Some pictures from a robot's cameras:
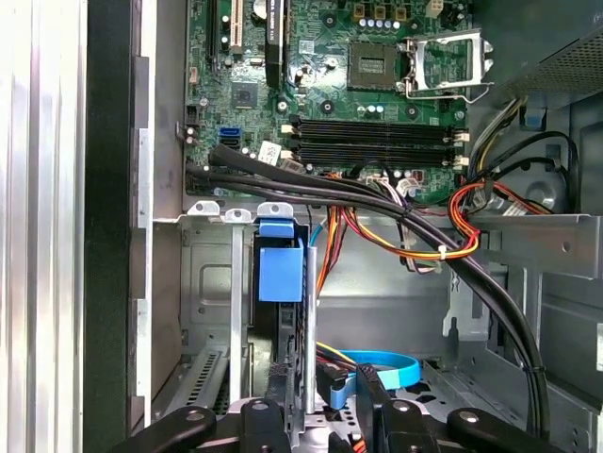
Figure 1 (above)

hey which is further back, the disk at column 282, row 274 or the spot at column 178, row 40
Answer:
The spot at column 178, row 40
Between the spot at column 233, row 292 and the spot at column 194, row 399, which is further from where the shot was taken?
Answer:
The spot at column 194, row 399
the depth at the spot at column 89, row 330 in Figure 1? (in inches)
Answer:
6.3 inches
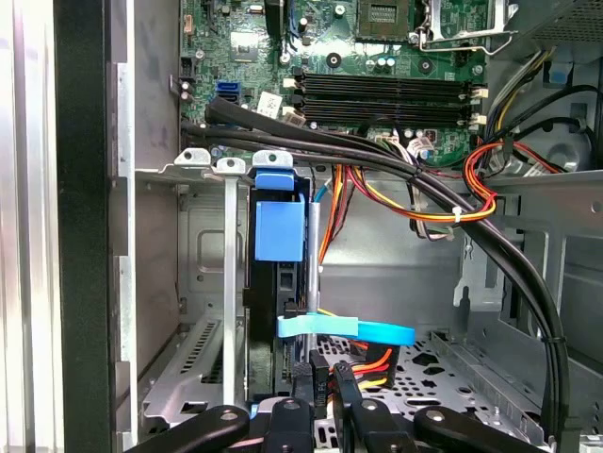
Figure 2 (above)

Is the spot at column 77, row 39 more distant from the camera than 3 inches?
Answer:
Yep
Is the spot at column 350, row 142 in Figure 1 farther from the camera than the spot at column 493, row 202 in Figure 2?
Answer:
Yep
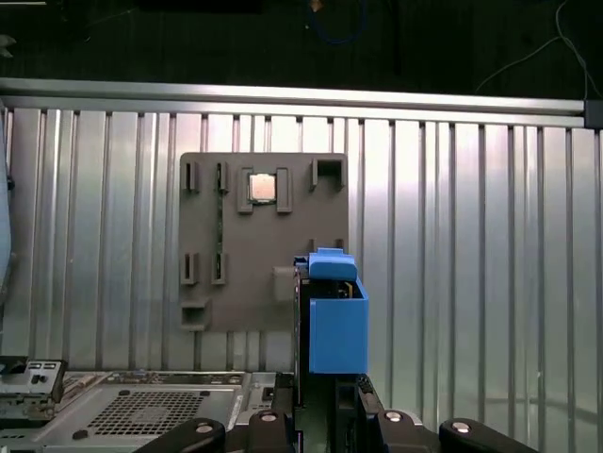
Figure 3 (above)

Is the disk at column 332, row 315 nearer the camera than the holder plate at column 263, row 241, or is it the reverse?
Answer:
The disk
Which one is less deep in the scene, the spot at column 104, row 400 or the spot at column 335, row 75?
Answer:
The spot at column 104, row 400
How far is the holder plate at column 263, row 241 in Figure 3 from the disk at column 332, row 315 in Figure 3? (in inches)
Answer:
13.1 inches
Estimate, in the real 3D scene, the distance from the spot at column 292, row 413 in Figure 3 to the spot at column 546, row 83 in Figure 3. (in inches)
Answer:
64.1 inches
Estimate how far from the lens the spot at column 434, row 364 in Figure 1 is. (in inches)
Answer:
13.6 inches
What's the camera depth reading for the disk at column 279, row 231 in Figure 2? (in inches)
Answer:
6.4 inches
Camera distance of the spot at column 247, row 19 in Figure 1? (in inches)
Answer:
12.4 inches
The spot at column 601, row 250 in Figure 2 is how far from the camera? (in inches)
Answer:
9.6 inches
